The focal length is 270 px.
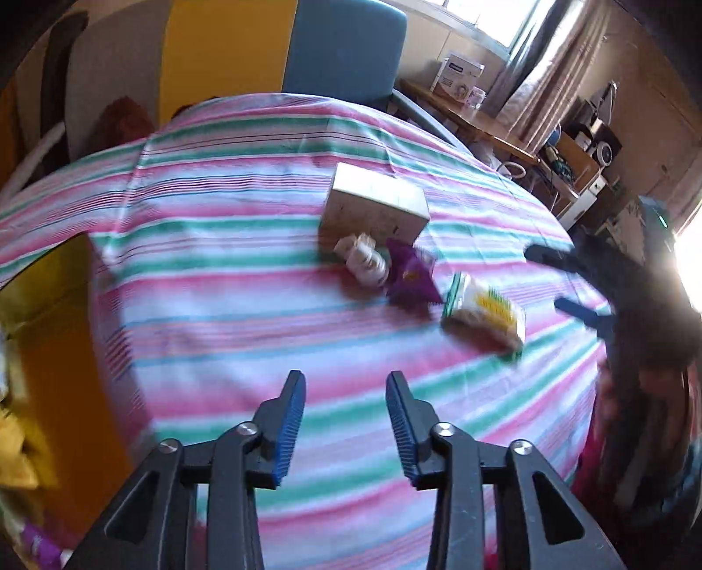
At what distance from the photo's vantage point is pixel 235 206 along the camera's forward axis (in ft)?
0.802

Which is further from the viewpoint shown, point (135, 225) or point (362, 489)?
point (135, 225)

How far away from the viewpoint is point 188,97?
0.511m

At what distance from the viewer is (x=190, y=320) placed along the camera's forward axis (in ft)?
0.573

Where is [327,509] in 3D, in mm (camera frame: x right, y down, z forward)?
(-11, 131, 136)

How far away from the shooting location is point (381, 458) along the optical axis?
164mm

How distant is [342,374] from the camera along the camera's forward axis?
19.1 cm

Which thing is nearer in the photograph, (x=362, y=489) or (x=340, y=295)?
(x=362, y=489)

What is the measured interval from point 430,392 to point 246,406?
13.9 cm

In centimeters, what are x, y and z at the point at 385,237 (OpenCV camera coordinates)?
(4.0, -6.8, 26.5)

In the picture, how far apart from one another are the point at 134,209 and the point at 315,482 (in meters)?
0.307

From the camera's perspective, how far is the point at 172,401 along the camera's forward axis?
14.2 cm

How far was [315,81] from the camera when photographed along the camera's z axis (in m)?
0.614

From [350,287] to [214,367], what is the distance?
12.9 cm

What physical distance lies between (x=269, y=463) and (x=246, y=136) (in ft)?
1.208

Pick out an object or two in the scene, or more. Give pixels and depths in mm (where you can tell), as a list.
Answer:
- open yellow-gold tin box (57,351)
- red sleeve (589,469)
- snack packet (485,314): 234 mm

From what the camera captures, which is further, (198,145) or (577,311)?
(198,145)

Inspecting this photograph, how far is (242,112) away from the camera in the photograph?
0.914 feet
